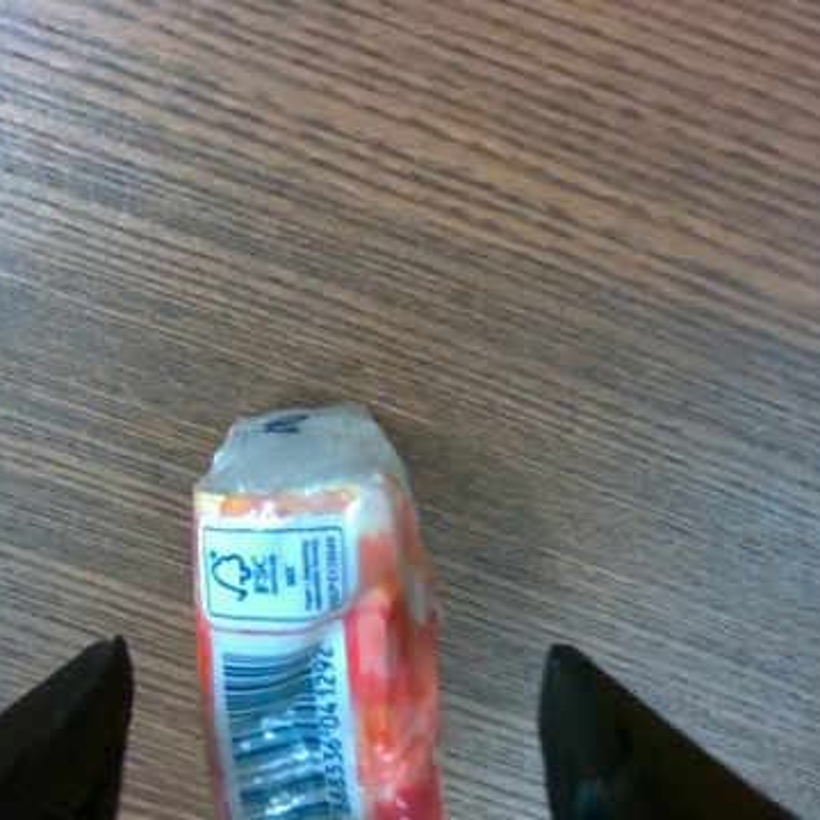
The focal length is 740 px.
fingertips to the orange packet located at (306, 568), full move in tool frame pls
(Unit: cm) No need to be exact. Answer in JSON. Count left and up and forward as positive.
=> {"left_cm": 0, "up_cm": 2, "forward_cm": 0}
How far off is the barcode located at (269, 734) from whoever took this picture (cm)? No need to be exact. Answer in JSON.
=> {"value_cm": 8}
